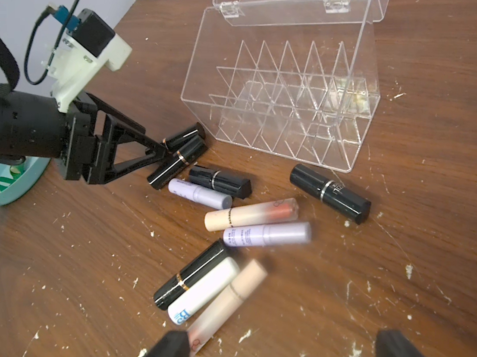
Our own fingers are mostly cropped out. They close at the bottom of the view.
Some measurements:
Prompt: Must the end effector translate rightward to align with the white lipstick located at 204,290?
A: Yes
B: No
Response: B: No

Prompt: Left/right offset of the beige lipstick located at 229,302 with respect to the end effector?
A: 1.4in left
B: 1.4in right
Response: A: 1.4in left

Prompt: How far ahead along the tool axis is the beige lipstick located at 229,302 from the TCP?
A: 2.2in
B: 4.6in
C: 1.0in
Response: B: 4.6in

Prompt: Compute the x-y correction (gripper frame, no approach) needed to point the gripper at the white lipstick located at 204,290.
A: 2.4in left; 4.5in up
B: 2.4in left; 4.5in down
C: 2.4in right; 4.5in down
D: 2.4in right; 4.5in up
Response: B: 2.4in left; 4.5in down

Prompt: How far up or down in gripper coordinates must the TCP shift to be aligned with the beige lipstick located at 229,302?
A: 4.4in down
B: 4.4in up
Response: A: 4.4in down

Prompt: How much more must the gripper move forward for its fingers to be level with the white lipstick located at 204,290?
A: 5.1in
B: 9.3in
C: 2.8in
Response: A: 5.1in

